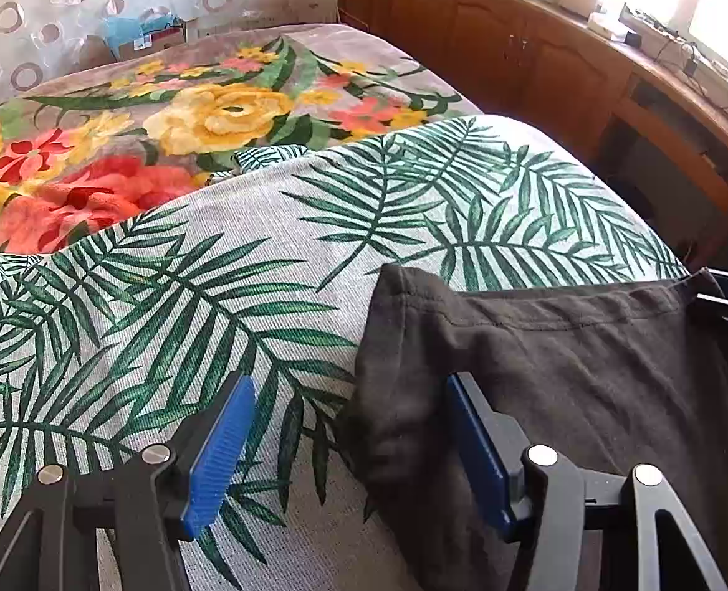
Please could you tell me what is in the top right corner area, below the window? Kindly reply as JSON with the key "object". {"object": "wooden cabinets"}
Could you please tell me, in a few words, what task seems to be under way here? Handling or folding a dark cloth
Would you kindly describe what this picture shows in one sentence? Gripper jaws with blue pads are held over a dark piece of fabric on a palm-leaf patterned cloth, with a flowery blanket and wooden cabinets behind.
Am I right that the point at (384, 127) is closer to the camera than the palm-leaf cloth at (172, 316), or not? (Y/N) N
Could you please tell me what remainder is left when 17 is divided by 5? The remainder is 2.
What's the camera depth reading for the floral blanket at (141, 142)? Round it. 61 cm
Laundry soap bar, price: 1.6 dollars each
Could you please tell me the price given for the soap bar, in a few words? 1.6 dollars each
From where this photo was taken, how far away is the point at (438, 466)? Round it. 11 cm
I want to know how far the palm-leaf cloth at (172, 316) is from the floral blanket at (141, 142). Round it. 66 cm
